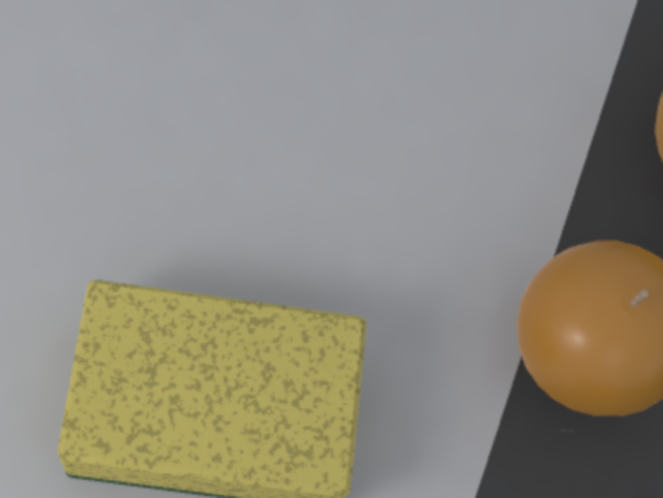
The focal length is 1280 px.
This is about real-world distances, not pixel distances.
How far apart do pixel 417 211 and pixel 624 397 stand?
11.1 cm

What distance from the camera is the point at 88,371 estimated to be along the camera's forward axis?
1.397 ft

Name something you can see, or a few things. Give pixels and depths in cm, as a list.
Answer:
- sponge [214,397]: 42.8 cm

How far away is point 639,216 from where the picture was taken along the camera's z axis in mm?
511

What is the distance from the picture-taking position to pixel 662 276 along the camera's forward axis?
44.3 centimetres

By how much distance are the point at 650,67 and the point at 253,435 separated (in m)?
0.23

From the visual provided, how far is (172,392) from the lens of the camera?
42.7 cm

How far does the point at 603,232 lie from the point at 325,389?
0.462 ft

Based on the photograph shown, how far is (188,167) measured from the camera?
0.49 meters

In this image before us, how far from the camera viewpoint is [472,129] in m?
0.52

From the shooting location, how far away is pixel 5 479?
0.44m

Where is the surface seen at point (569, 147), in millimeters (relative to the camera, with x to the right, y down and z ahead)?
(95, -40, 517)

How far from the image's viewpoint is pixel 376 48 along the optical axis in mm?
523

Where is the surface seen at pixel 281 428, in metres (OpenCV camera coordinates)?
(-0.017, 0.060, 0.427)
